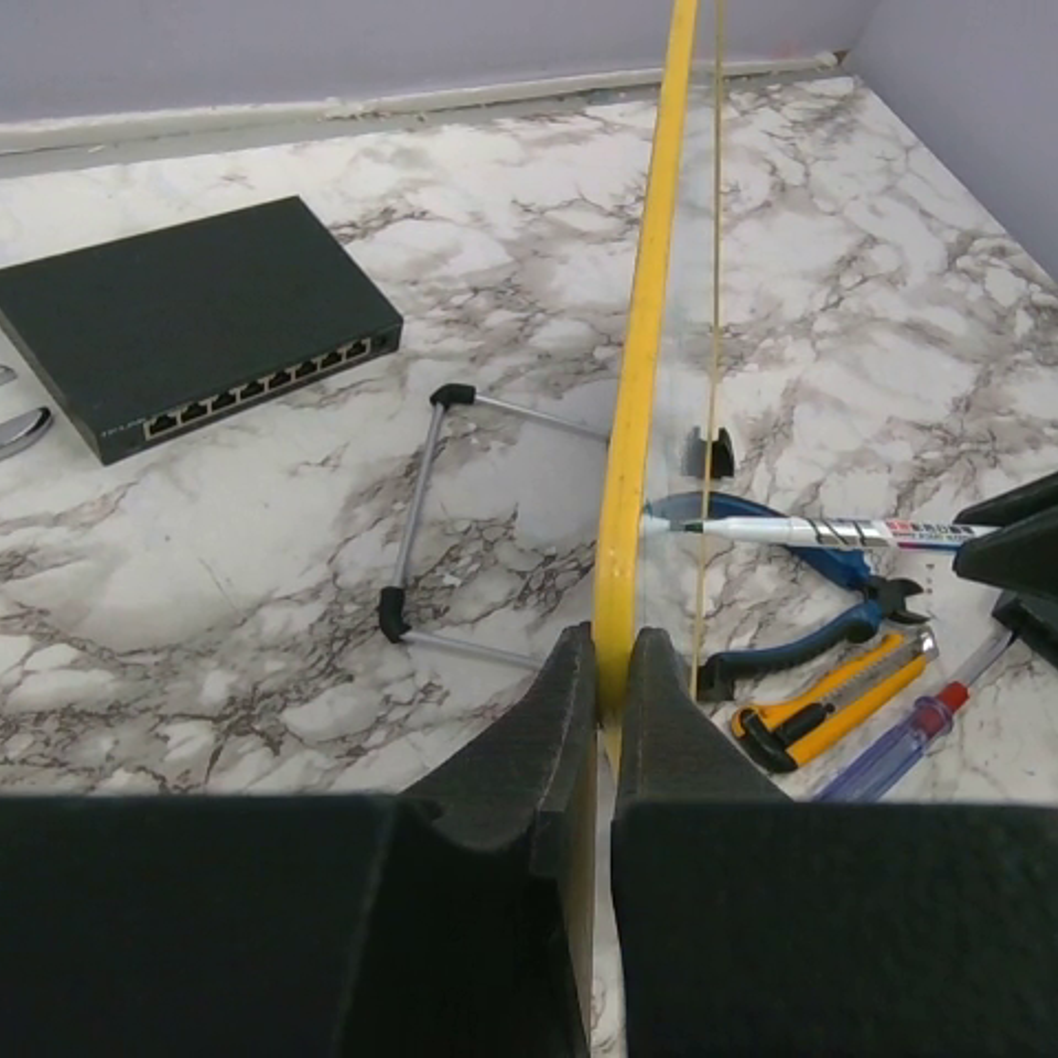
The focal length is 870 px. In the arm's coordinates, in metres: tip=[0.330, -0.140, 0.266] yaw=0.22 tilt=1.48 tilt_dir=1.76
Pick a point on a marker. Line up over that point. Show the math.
Marker: pixel (845, 534)
Spot straight below the gripper: (620, 649)
Gap right in the image ≈ 0.099 m
Gap up in the image ≈ 0.096 m
Image right, in the arm's axes = (cos(yaw), sin(yaw)) = (cos(0.22), sin(0.22)) = (0.976, 0.218)
Image up, in the arm's axes = (-sin(yaw), cos(yaw)) = (-0.218, 0.976)
Move = gap right × image right + gap up × image up = 0.099 × (0.976, 0.218) + 0.096 × (-0.218, 0.976) = (0.076, 0.115) m
Target = tip + move = (0.330, -0.140) + (0.076, 0.115) = (0.406, -0.025) m
Distance to move = √(0.076² + 0.115²) = 0.138 m
Lined up before moving (within 0.02 m)? 0.138 ≥ 0.02, so no
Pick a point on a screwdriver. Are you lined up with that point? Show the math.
Screwdriver: pixel (889, 759)
Spot straight below the gripper: (620, 649)
Gap right in the image ≈ 0.216 m
Gap up in the image ≈ 0.088 m (measured parallel to the ground, though from here the point appears below the landing spot)
Image right, in the arm's axes = (cos(yaw), sin(yaw)) = (cos(0.22), sin(0.22)) = (0.976, 0.218)
Image up, in the arm's axes = (-sin(yaw), cos(yaw)) = (-0.218, 0.976)
Move = gap right × image right + gap up × image up = 0.216 × (0.976, 0.218) + 0.088 × (-0.218, 0.976) = (0.192, 0.133) m
Target = tip + move = (0.330, -0.140) + (0.192, 0.133) = (0.522, -0.007) m
Distance to move = √(0.192² + 0.133²) = 0.234 m
Lined up (within 0.02 m)? 0.234 ≥ 0.02, so no
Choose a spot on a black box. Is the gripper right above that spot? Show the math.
Black box: pixel (159, 331)
Spot straight below the gripper: (620, 649)
Gap right in the image ≈ -0.166 m
Gap up in the image ≈ 0.241 m
Image right, in the arm's axes = (cos(yaw), sin(yaw)) = (cos(0.22), sin(0.22)) = (0.976, 0.218)
Image up, in the arm's axes = (-sin(yaw), cos(yaw)) = (-0.218, 0.976)
Move = gap right × image right + gap up × image up = -0.166 × (0.976, 0.218) + 0.241 × (-0.218, 0.976) = (-0.215, 0.199) m
Target = tip + move = (0.330, -0.140) + (-0.215, 0.199) = (0.115, 0.059) m
Distance to move = √((-0.215)² + 0.199²) = 0.293 m
Lined up (within 0.02 m)? 0.293 ≥ 0.02, so no
